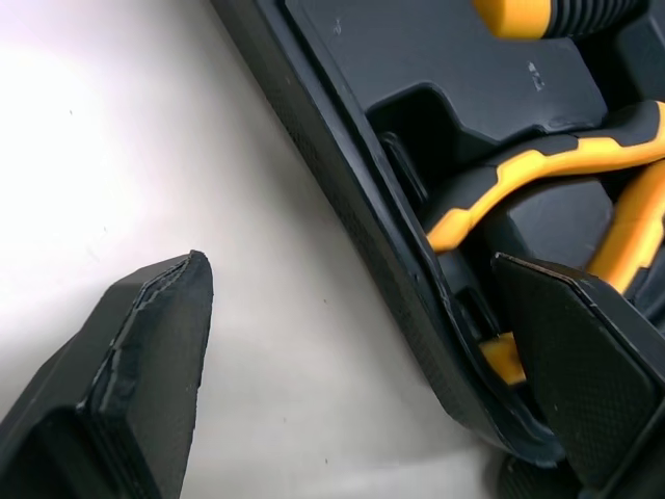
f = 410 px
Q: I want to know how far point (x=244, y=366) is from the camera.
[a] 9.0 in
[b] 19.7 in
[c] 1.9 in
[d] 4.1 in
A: [d] 4.1 in
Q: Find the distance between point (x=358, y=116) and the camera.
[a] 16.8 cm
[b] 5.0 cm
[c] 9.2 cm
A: [c] 9.2 cm
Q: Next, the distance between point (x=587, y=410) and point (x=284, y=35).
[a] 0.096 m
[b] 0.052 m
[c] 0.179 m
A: [a] 0.096 m
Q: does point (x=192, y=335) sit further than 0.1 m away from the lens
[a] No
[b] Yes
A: [a] No
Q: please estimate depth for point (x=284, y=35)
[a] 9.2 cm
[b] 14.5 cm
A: [a] 9.2 cm
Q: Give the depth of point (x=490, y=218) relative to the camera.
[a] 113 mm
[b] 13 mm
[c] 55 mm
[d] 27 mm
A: [a] 113 mm
